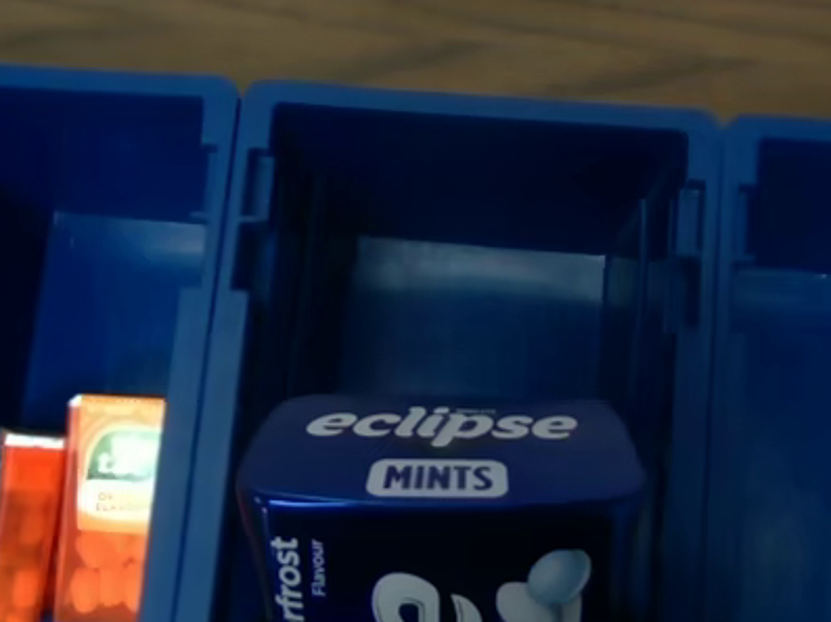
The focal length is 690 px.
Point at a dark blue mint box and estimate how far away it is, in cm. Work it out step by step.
Location: (434, 566)
Edge pixels: (258, 574), (622, 574)
Size in pixels = 622 - 258 = 364 px
True size ≈ 3.3 cm
Depth = focal length × true size / size in pixels = 690 × 3.3 / 364 = 6.3 cm
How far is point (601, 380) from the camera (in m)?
0.207
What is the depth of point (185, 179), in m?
0.188
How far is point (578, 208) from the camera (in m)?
0.186
